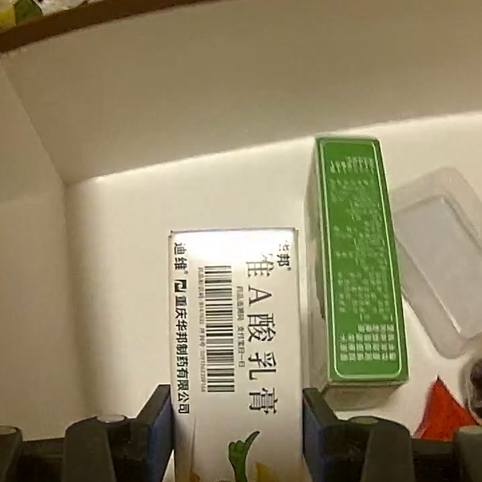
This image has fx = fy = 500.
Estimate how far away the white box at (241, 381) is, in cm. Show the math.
Real span ~ 3.5 cm
Edges: (171, 383), (300, 380)
Apparent span = sqrt((300 - 171)**2 + (383 - 380)**2) = 129 px
Distance from the camera = focal length * real span / apparent span = 500 * 3.5 / 129 = 13.6 cm
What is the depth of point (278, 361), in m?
0.134
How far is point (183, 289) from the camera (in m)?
0.136
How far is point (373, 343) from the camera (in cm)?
16.7
